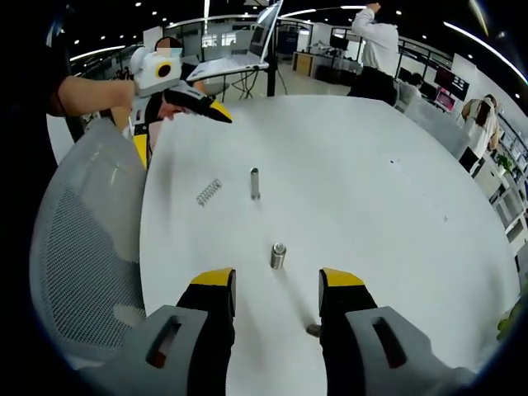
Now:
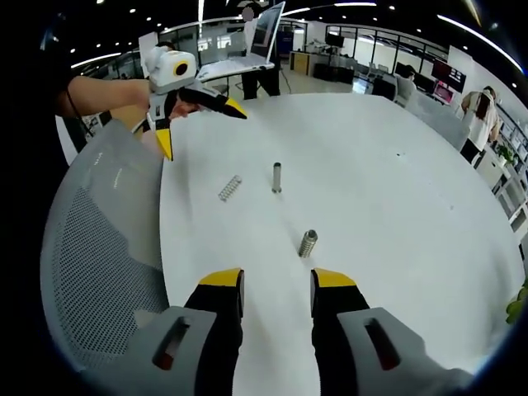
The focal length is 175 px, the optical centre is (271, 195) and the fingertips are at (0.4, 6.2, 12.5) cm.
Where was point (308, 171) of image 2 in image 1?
[292, 177]
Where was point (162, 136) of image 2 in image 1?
[139, 142]
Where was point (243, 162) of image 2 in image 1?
[227, 165]
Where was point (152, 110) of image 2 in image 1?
[133, 114]
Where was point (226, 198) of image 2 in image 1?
[204, 202]
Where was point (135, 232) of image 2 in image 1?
[121, 230]
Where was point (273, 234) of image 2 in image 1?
[247, 242]
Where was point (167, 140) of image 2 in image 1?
[143, 146]
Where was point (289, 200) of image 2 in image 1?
[267, 207]
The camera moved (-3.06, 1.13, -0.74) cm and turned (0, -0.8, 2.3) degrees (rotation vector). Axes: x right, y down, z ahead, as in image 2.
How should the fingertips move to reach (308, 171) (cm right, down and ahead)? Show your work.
Same point in image 1: (292, 177)
Lens distortion: too large to triangulate
Estimated depth ≈ 33.3 cm
Right of the camera ≈ 7.3 cm
Down from the camera ≈ -4.7 cm
Offset = (right, down, depth) - fingertips = (7.3, -4.7, 33.3) - (0.4, 6.2, 12.5) = (6.9, -10.9, 20.8) cm
Between the fingers? no
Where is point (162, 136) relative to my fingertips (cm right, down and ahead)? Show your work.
Same point in image 1: (139, 142)
Lens distortion: too large to triangulate
Estimated depth ≈ 19.5 cm
Right of the camera ≈ -14.7 cm
Down from the camera ≈ -8.0 cm
Offset = (right, down, depth) - fingertips = (-14.7, -8.0, 19.5) - (0.4, 6.2, 12.5) = (-15.1, -14.2, 7.0) cm
Between the fingers? no
